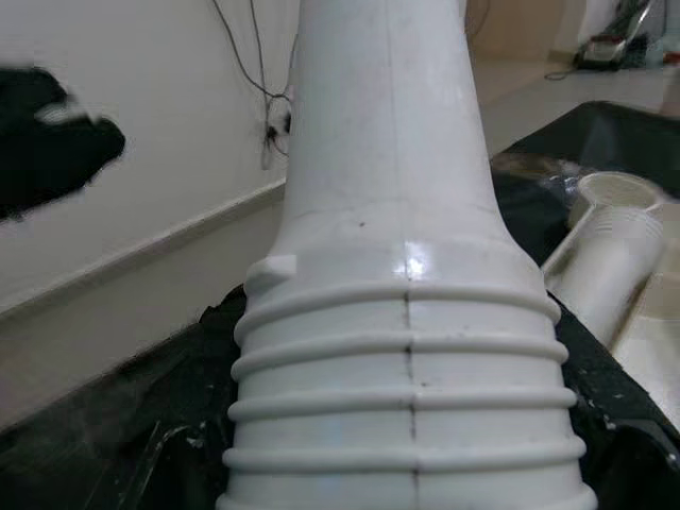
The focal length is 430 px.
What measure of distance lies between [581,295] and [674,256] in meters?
0.084

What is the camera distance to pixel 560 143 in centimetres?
46.7

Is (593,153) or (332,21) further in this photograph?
(593,153)

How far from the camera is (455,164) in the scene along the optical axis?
0.215 feet

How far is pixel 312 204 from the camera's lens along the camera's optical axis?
2.55 inches

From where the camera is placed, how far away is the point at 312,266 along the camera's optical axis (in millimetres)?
60

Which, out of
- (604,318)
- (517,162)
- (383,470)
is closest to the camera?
(383,470)

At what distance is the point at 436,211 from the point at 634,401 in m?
0.041

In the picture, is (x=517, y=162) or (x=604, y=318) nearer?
(x=604, y=318)

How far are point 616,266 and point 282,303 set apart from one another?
0.263 meters

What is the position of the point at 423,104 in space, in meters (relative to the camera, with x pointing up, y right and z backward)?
(0.022, 0.013, -0.066)

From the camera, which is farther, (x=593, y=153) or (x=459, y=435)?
(x=593, y=153)

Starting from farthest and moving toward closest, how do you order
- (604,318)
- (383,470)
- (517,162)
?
(517,162) > (604,318) > (383,470)

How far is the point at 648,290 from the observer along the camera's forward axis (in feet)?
0.823

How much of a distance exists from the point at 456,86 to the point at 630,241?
265mm

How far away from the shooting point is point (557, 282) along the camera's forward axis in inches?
10.03

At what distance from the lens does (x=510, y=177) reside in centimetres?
41.3

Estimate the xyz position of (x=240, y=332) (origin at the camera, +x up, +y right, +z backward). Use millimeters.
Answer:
(-13, -15, -67)

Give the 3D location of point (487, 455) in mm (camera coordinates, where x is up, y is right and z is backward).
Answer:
(-27, 19, -55)

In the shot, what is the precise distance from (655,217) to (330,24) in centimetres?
33.6

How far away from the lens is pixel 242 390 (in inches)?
2.49

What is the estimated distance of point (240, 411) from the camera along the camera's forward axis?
0.060 meters
